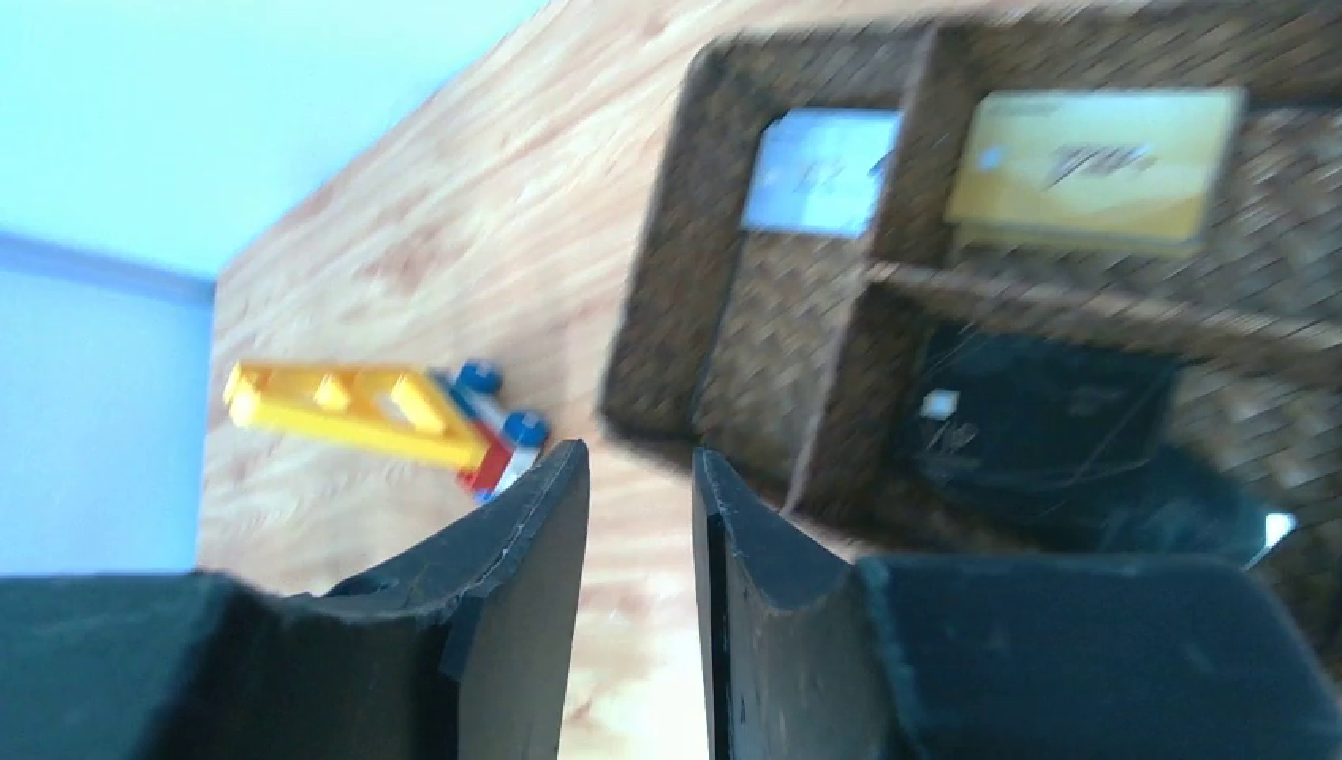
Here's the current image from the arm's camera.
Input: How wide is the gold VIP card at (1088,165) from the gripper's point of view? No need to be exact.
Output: approximately 6 centimetres
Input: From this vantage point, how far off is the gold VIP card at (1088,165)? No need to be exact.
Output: approximately 25 centimetres
